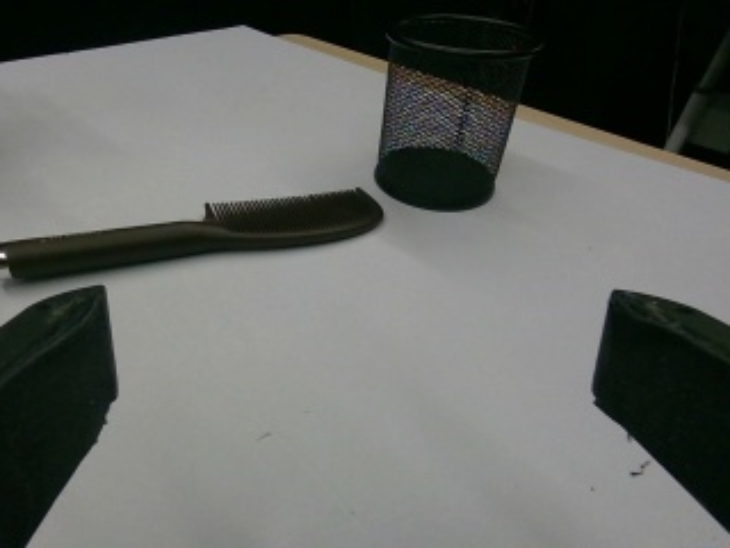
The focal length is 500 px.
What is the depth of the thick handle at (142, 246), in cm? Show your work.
Real size ≈ 10.8 cm
Opposite edges: (7, 262), (227, 236)
Size in pixels = √((227 - 7)² + (262 - 236)²) = 222 px
Depth = focal length · real size / size in pixels = 500 · 10.8 / 222 = 24.3 cm
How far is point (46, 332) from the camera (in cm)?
6.9
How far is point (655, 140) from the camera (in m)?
1.718
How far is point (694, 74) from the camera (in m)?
1.495
